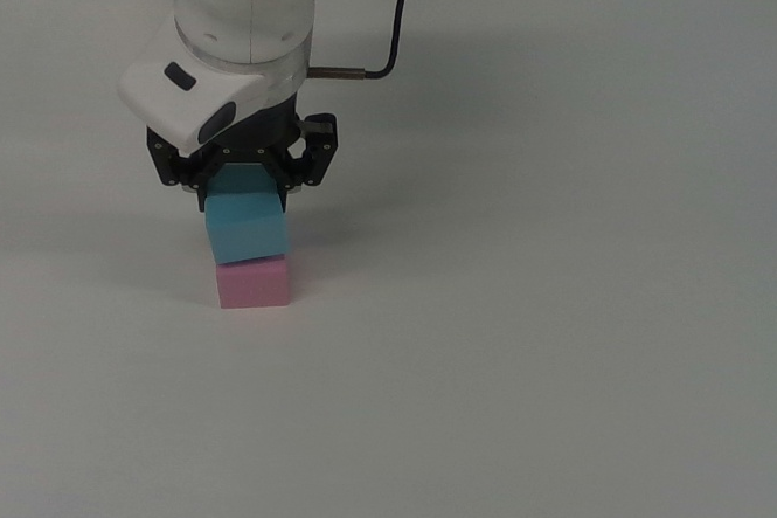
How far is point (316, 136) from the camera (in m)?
0.775
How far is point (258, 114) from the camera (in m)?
0.694
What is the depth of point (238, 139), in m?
0.718
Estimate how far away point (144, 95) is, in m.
0.643
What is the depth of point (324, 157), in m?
0.787
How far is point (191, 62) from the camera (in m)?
0.657
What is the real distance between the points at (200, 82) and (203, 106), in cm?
1.6
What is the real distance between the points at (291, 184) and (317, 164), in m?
0.032
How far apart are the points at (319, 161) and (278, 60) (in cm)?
15.6
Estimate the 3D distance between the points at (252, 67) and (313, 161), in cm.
15.9
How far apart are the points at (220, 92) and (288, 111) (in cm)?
8.6
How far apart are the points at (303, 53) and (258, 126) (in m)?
0.069
